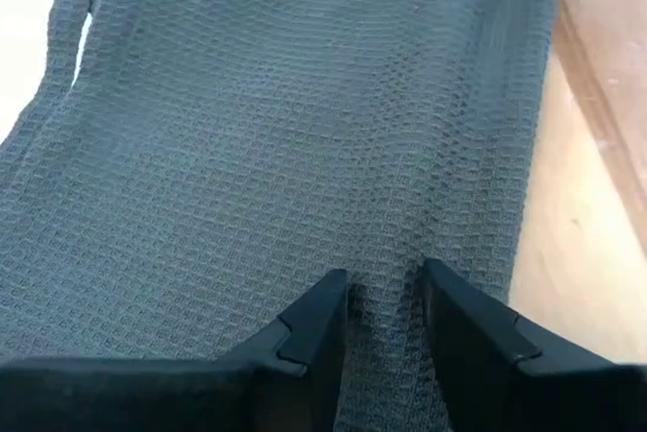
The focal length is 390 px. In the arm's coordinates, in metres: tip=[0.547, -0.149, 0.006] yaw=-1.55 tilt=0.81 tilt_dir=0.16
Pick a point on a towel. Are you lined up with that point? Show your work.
Towel: at (384, 270)
Where the gripper would land if it went straight down: (388, 287)
Offset right in the picture: about -0.001 m
Offset up in the picture: about 0.004 m
Picture right, in the arm's axes = (cos(yaw), sin(yaw)) = (cos(-1.55), sin(-1.55)) = (0.021, -1.000)
Picture up, in the arm's axes = (-sin(yaw), cos(yaw)) = (1.000, 0.021)
Move = offset right * picture right + offset up * picture up = -0.001 * (0.021, -1.000) + 0.004 * (1.000, 0.021) = (0.004, 0.001) m
New position = tip + move = (0.547, -0.149) + (0.004, 0.001) = (0.551, -0.148) m
Distance to move = sqrt(0.004^2 + 0.001^2) = 0.004 m
Lined up (within 0.02 m)? 0.004 < 0.02, so yes
